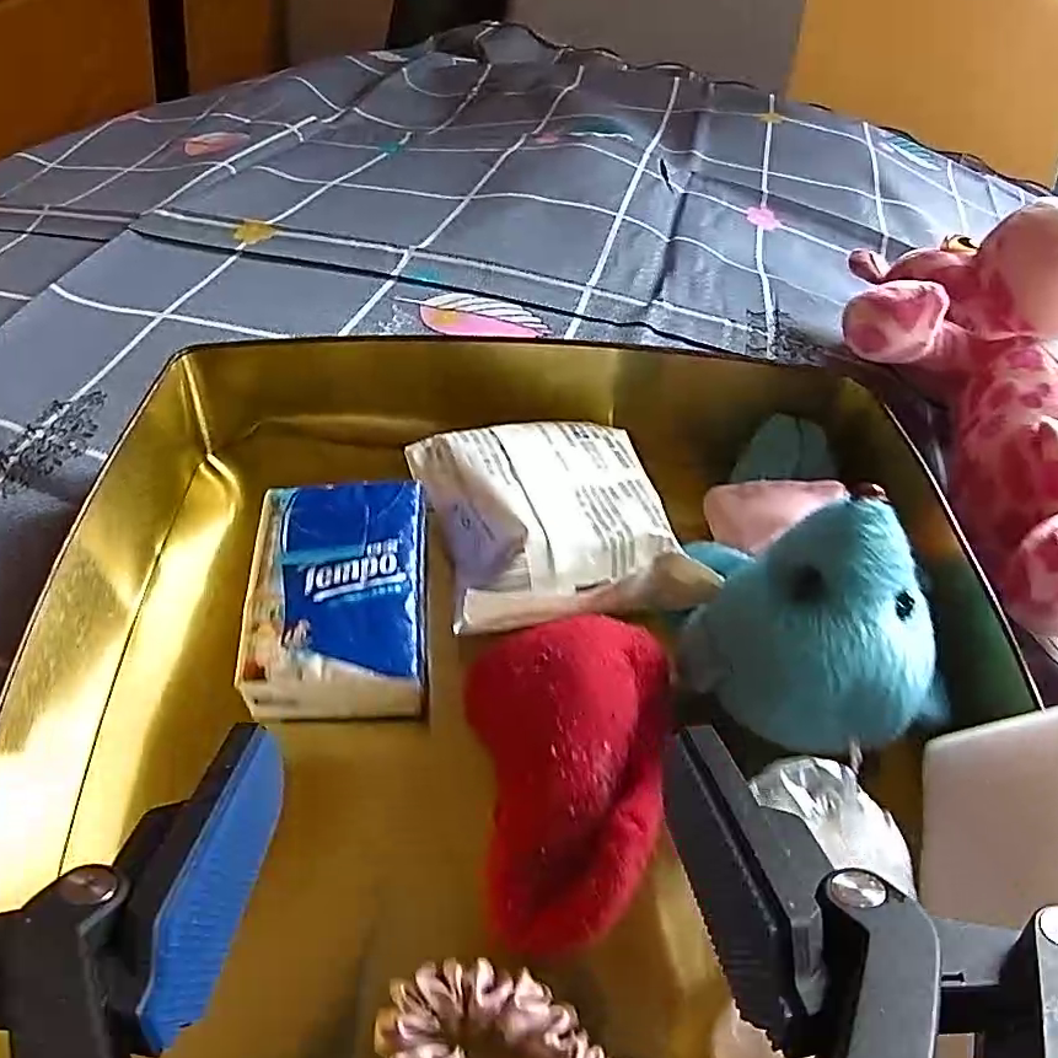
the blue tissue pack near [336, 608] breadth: 2.1 in
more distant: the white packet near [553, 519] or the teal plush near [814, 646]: the white packet
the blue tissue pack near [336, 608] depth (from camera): 8.3 in
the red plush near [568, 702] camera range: 7.2 in
